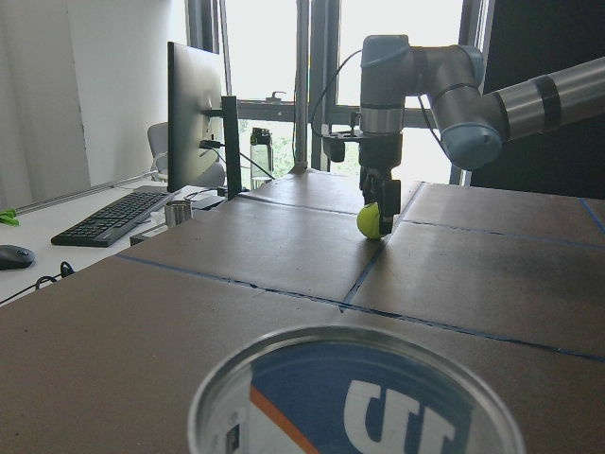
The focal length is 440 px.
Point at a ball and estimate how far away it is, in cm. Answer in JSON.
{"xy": [369, 218], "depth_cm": 79.7}
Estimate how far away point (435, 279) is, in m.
0.666
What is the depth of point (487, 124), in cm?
63.4
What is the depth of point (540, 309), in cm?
58.3
